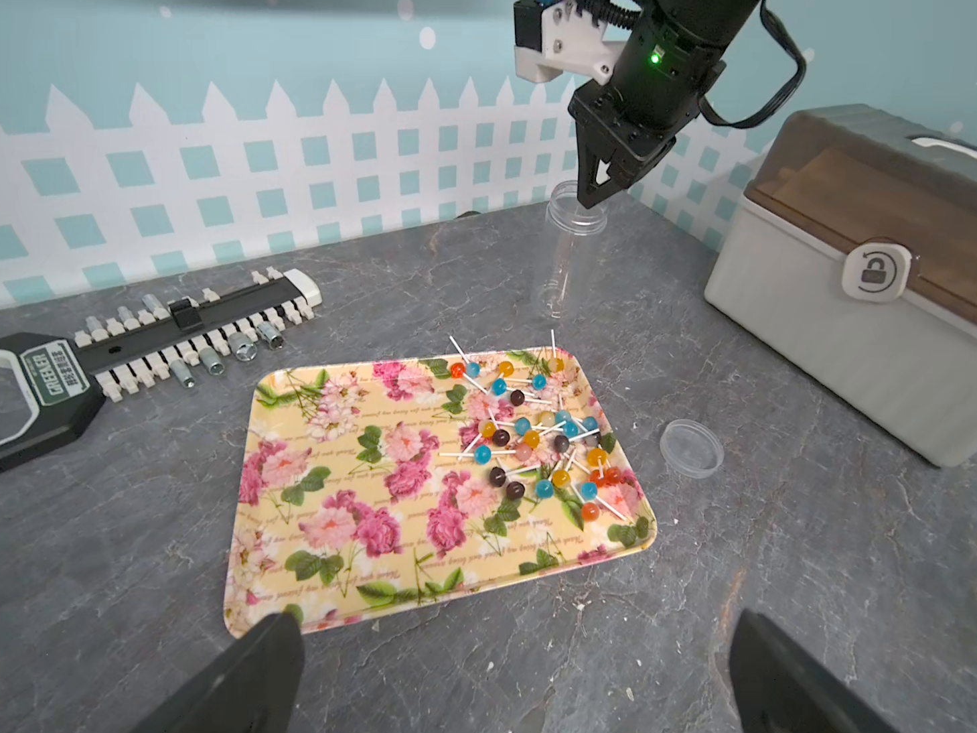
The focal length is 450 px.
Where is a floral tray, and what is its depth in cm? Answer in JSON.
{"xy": [372, 528], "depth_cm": 32.1}
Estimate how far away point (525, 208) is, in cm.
71.1
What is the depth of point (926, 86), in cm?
50.8
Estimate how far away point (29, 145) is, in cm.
39.7
